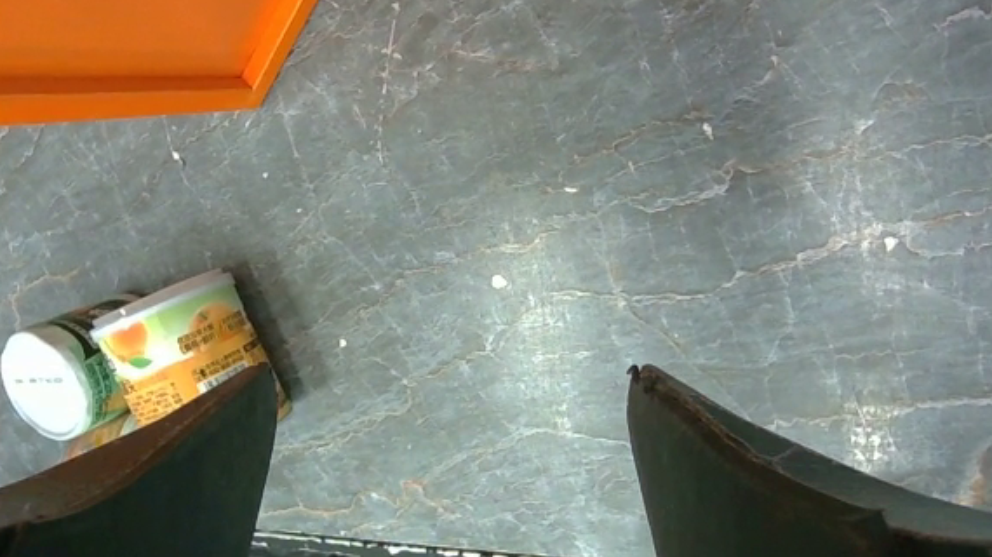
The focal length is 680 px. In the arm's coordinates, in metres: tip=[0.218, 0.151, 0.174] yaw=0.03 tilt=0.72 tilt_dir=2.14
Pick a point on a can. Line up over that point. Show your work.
Can: at (61, 383)
Where the gripper would land: (606, 251)
Gap right in the image ≈ -0.269 m
Gap up in the image ≈ -0.080 m
Image right, in the arm's axes = (cos(yaw), sin(yaw)) = (cos(0.03), sin(0.03)) = (1.000, 0.030)
Image up, in the arm's axes = (-sin(yaw), cos(yaw)) = (-0.030, 1.000)
Move = gap right × image right + gap up × image up = -0.269 × (1.000, 0.030) + (-0.080) × (-0.030, 1.000) = (-0.267, -0.088) m
Goal = tip + move = (0.218, 0.151) + (-0.267, -0.088) = (-0.049, 0.063) m
Distance to move = √((-0.267)² + (-0.088)²) = 0.281 m
Already lined up (within 0.02 m)? 0.281 ≥ 0.02, so no
